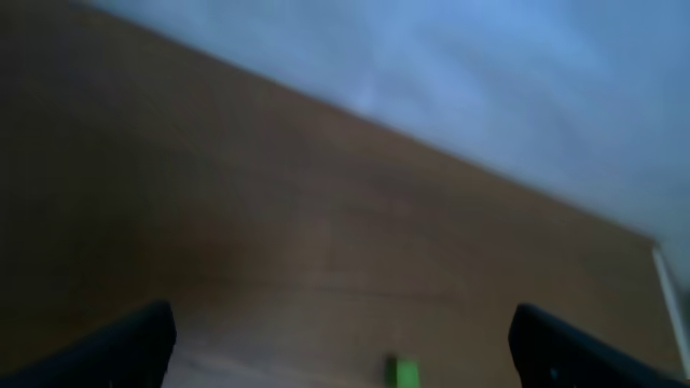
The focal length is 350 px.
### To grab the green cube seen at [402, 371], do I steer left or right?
right

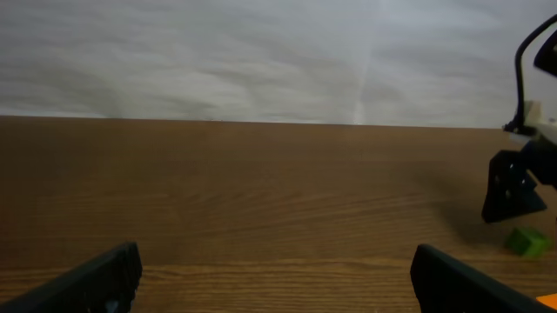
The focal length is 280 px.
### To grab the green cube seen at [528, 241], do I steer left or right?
right

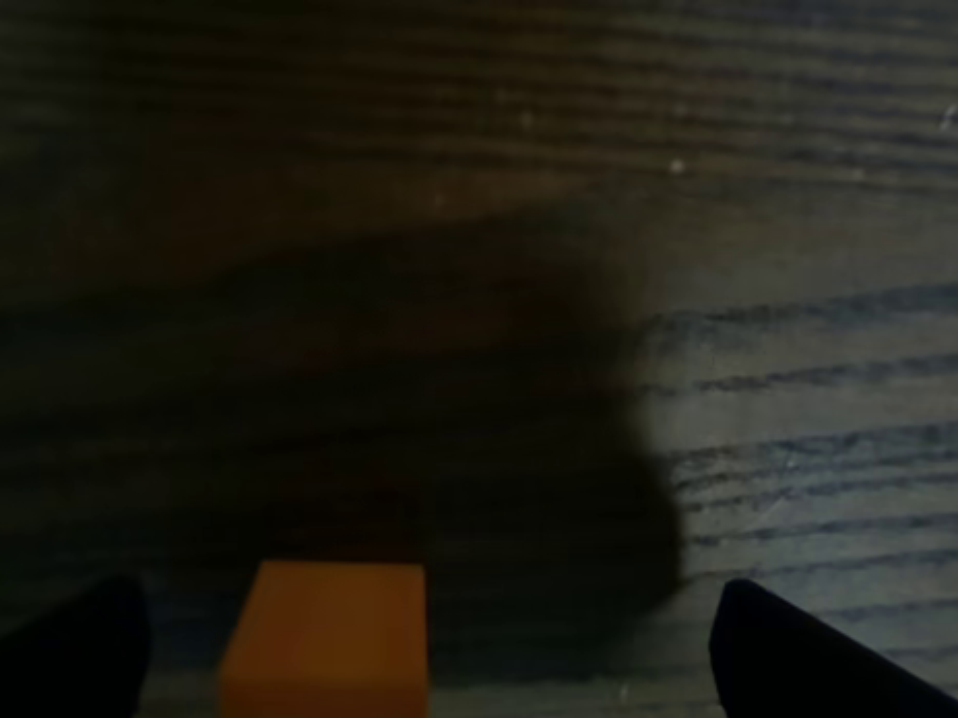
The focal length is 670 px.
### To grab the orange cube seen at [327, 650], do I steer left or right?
left

